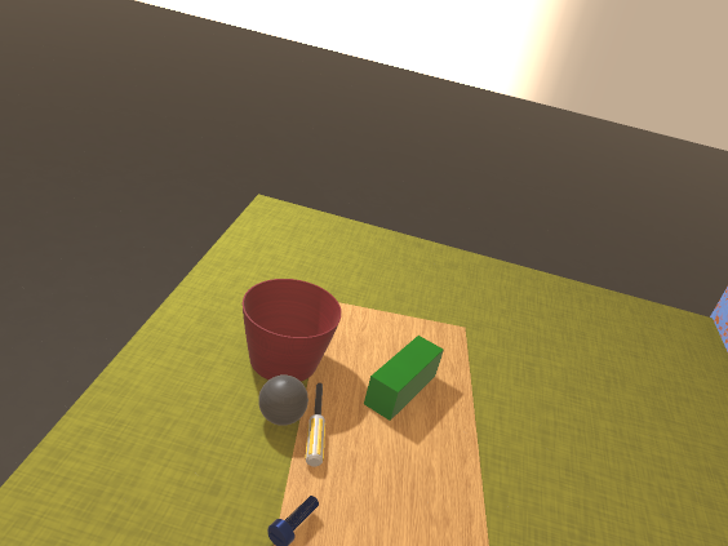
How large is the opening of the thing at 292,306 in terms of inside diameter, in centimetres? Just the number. 14
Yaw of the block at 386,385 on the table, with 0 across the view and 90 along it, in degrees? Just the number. 56
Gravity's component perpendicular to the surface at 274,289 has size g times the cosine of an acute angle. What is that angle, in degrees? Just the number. 80
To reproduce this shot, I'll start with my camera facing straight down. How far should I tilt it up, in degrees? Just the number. 58
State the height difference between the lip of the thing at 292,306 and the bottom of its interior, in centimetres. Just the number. 10
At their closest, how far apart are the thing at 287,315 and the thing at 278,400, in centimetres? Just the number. 3
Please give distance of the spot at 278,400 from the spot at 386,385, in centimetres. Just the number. 16
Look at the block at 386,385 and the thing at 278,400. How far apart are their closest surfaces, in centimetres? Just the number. 9
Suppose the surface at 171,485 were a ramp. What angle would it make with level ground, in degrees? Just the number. 0
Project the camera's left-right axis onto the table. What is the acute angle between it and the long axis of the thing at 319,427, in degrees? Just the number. 89
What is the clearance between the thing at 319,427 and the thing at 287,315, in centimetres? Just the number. 2
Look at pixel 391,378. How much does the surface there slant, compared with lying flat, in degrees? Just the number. 1
